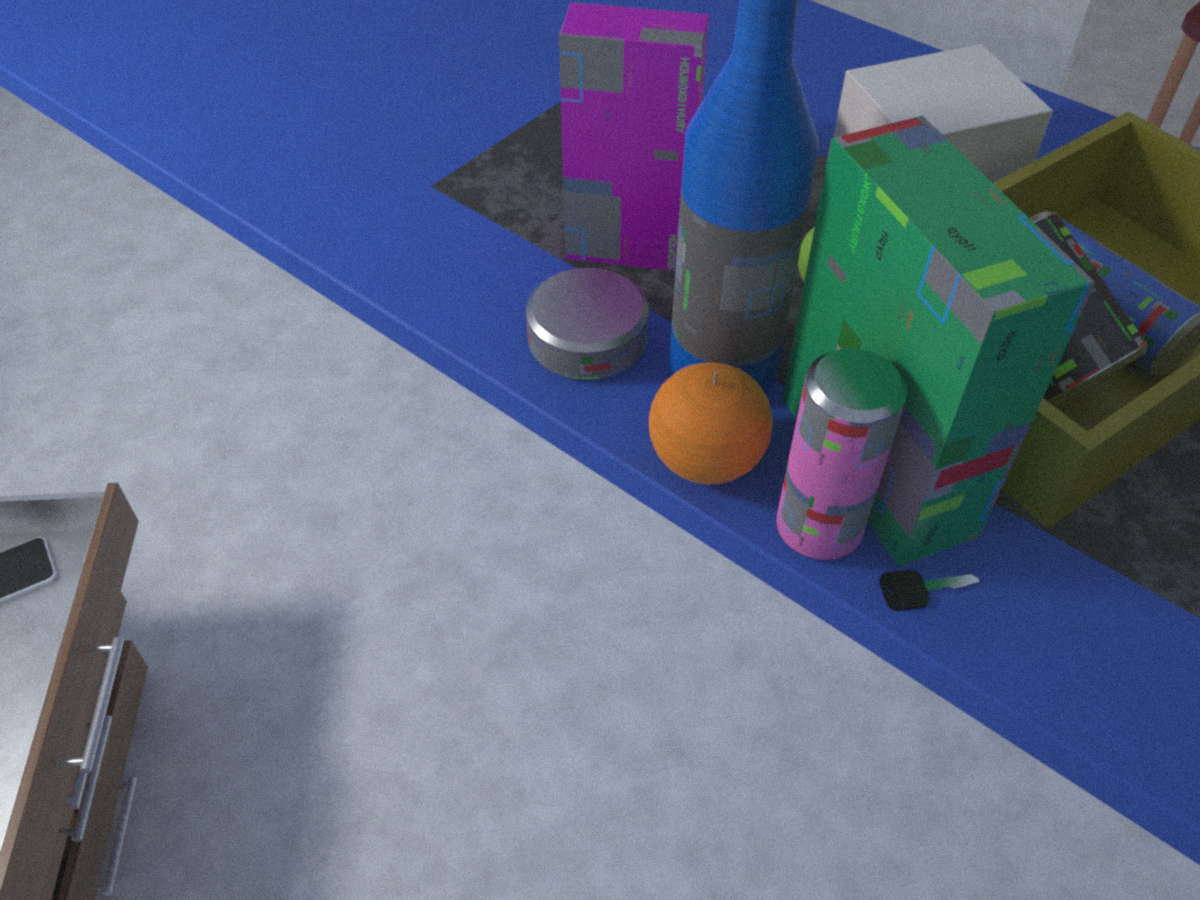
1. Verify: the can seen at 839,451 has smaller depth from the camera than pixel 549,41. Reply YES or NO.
YES
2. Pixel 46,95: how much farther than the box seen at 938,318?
17.4 inches
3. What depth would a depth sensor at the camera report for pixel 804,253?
31.0 inches
